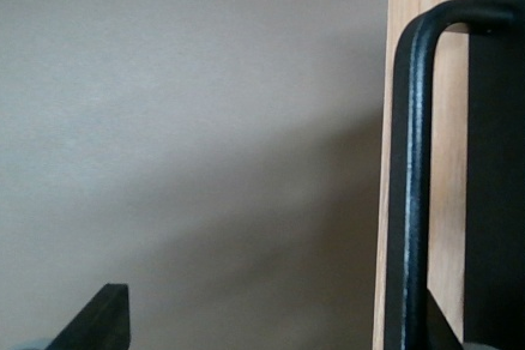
Query: Give the lateral move that would center the gripper on the handle at (410, 211). (in millimetres) Reply in plain English.
Result: The lateral shift required before the jaws line up with the handle at (410, 211) is 42mm right.
